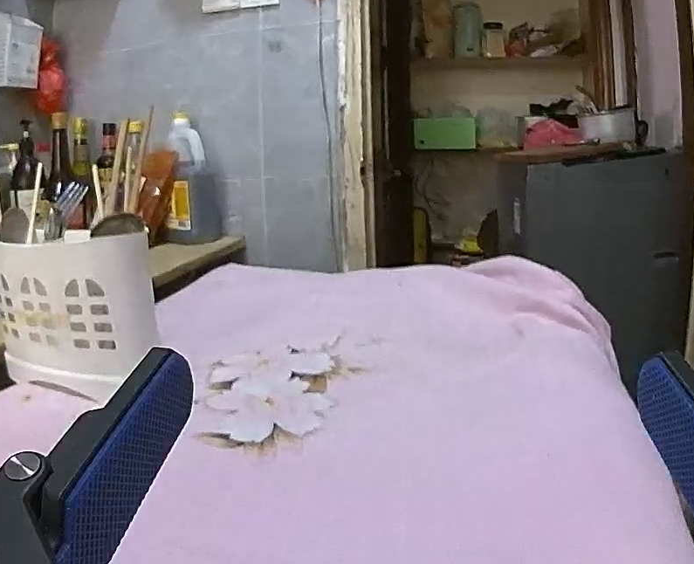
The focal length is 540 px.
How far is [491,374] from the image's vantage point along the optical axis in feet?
1.35

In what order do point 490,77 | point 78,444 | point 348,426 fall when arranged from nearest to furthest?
point 78,444
point 348,426
point 490,77

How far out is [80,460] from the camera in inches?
3.14

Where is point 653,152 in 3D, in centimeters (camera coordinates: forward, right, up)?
(124.4, 82.1, 32.9)

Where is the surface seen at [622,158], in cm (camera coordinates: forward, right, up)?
(121.5, 70.2, 30.1)

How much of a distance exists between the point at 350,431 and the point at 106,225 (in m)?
0.23

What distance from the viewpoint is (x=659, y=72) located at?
4.804 ft

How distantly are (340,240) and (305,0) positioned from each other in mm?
479

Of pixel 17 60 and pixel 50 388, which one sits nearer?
pixel 50 388

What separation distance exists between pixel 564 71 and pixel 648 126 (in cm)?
54.0

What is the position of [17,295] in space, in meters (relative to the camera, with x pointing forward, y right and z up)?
(0.390, -0.277, -0.022)

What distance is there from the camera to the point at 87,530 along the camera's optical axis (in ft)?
0.24

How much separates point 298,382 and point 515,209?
114.5cm

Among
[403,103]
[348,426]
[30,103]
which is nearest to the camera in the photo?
[348,426]

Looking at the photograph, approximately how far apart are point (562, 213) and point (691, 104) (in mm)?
447

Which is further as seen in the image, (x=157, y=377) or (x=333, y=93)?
(x=333, y=93)

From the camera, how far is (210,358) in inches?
18.93

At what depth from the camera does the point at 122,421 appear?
91mm

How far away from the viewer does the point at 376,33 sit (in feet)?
3.50

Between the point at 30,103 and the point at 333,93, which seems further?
the point at 30,103

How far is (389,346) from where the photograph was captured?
0.50 m

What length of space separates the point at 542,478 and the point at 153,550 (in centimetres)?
20.9

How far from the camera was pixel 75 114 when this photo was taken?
1125 mm
